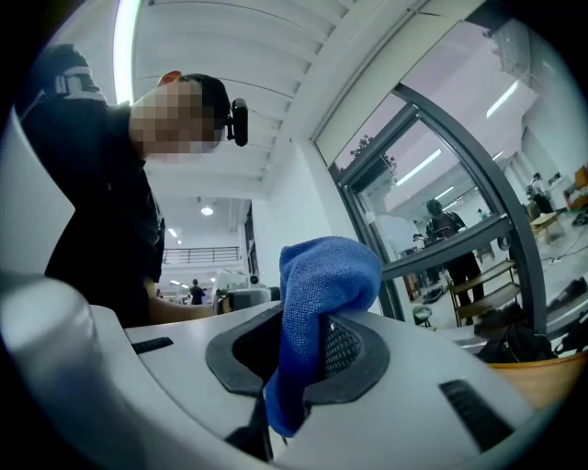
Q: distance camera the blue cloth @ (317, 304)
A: around 3.1 inches
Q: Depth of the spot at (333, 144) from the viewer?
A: around 46.5 inches
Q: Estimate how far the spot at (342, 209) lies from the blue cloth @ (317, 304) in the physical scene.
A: around 42.7 inches
